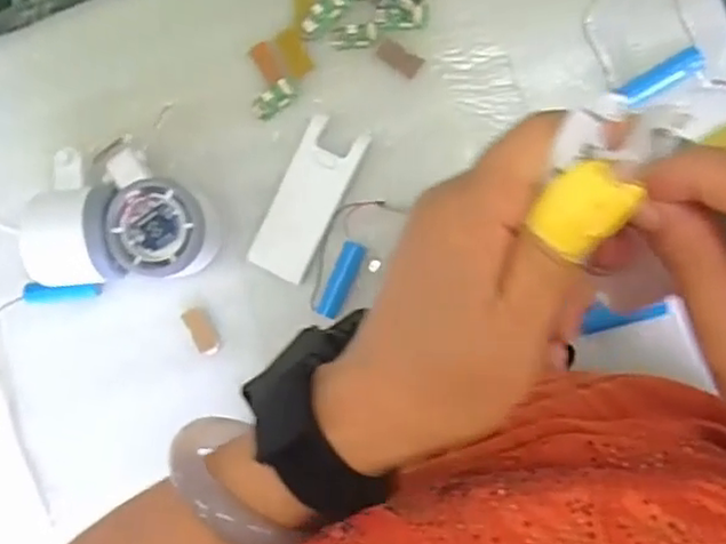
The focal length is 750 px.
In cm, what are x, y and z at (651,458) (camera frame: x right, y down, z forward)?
(10.4, 6.8, 27.8)

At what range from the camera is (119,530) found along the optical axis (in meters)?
0.279

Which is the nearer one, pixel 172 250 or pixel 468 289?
pixel 468 289

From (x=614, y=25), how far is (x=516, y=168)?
0.862 ft

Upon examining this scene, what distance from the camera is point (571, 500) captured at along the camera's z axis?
0.745 ft

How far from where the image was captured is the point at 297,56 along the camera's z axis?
470mm

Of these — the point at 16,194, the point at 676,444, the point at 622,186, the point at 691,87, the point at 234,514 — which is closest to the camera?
the point at 622,186

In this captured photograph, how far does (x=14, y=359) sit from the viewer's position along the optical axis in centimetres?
48.9

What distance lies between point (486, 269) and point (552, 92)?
10.80 inches

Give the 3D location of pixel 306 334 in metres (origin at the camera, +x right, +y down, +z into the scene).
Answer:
(-0.023, 0.025, 0.306)

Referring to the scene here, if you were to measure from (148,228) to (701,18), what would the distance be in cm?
34.4

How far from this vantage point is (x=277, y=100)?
47.2 cm

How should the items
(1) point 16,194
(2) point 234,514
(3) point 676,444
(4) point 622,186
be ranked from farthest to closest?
1. (1) point 16,194
2. (3) point 676,444
3. (2) point 234,514
4. (4) point 622,186

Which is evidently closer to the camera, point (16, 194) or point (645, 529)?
point (645, 529)

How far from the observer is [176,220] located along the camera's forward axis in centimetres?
43.9

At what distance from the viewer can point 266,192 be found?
47.7 cm

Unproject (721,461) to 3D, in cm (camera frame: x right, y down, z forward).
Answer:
(13.2, 7.0, 28.3)

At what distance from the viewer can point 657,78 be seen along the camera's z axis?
444mm

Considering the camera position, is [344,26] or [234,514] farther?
[344,26]

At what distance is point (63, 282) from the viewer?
18.40 inches

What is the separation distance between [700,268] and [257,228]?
296 mm

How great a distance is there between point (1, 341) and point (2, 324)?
1.2 centimetres

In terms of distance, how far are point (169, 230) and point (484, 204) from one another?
0.854 ft
